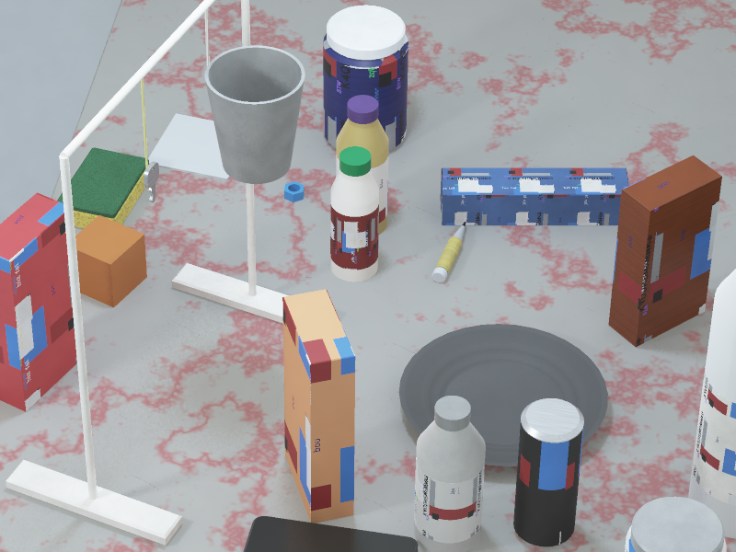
Input: What is the distance between the bottle near column 354, row 217 and the marker near column 448, row 256, measured point to point, in feet? Digits only.
Output: 0.4
Input: I'd like the distance from the camera to the plate near column 501, row 382. Report lengths in feet. Digits only.
Output: 7.6
Input: depth from camera for the sponge near column 106, row 186
Report lengths in feet. Digits only.
Output: 8.2
Input: I need the actual distance from the sponge near column 106, row 186 to the spot at column 583, row 228, not the on-screen one. Report lengths in feet. Digits only.
Output: 1.6
Input: How far does the spot at column 667, row 89 lie from the point of view of this shot, in feet? Digits only.
Output: 8.8
Input: Is the marker near column 448, row 256 in excess of 5.2 feet from the lens?
Output: Yes
